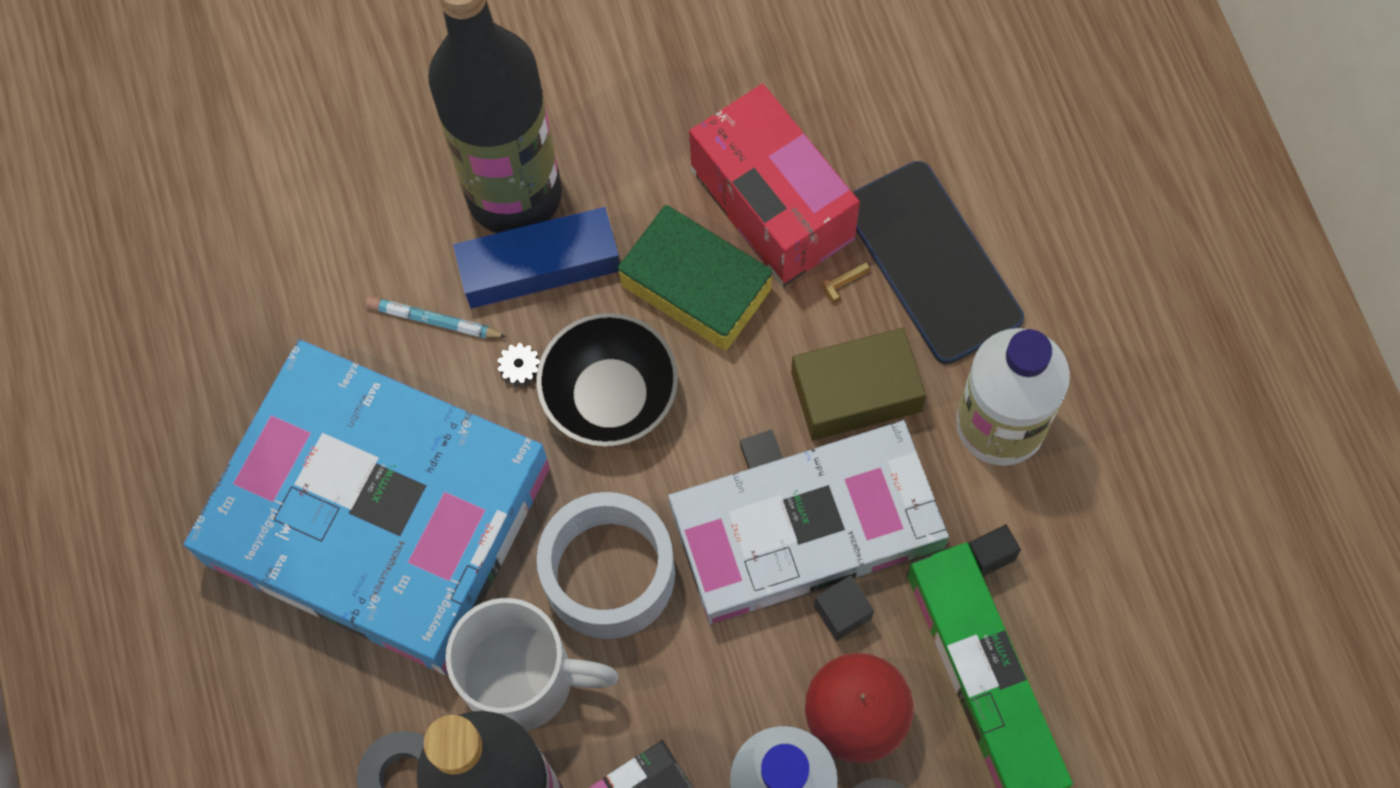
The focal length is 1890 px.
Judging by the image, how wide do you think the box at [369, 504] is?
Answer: 21 centimetres
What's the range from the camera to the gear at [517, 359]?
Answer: 142 centimetres
